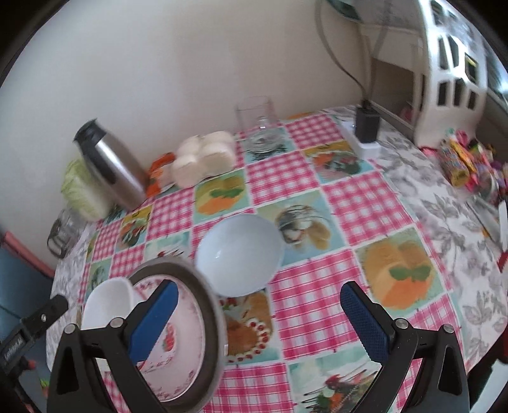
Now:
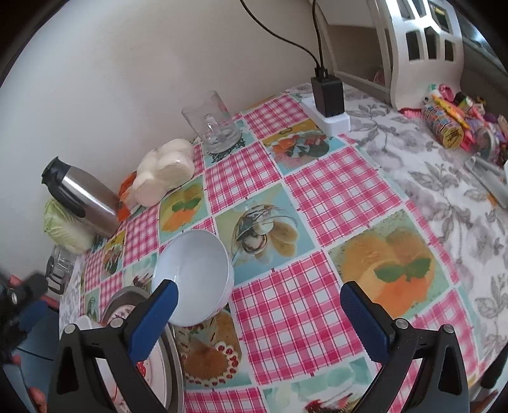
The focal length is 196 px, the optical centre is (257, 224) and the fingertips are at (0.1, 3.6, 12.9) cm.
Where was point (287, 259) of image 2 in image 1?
[321, 252]
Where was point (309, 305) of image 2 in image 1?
[337, 291]
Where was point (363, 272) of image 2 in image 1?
[380, 269]
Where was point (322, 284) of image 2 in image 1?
[348, 275]
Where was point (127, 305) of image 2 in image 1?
[159, 275]
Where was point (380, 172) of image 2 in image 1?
[399, 196]
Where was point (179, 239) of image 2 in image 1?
[229, 219]
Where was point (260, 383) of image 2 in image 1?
[287, 359]
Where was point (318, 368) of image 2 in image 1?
[340, 345]
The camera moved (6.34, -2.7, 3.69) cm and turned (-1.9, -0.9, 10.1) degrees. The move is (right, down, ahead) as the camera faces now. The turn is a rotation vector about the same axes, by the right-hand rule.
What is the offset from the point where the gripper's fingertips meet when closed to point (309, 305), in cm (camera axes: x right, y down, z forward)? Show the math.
In image 1: (337, 291)
Lens distortion: too large to triangulate
Estimated depth ≈ 18.8 cm
Right of the camera ≈ 5.5 cm
Down from the camera ≈ 8.6 cm
Offset = (right, down, depth) - fingertips = (5.5, 8.6, 18.8) - (0.1, 3.6, 12.9) = (5.4, 5.0, 5.9) cm
Is that point where the fingertips would close? no
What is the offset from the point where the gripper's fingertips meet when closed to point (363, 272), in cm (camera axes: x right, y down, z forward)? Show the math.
In image 1: (380, 269)
Lens distortion: large, but it mostly cancels out here
Corrected for the turn = (380, 269) rotated by (1.9, 0.9, -10.1) degrees = (389, 240)
Disparity in y = 240 - 272 = -32 px
Pixels from centre = 240 - 224 = 16 px
Depth = (focal length * move down - pixels from centre * move ahead) / disparity = (196 * (-2.7) - 16 * 3.69) / (-32) = (-529.2 - 59.04) / (-32) = -588.24 / (-32) = 18.4 cm
Right of the camera ≈ 11.4 cm
Down from the camera ≈ 5.2 cm
Offset = (right, down, depth) - fingertips = (11.4, 5.2, 18.4) - (0.1, 3.6, 12.9) = (11.3, 1.6, 5.5) cm
Is that point where the fingertips would close? no
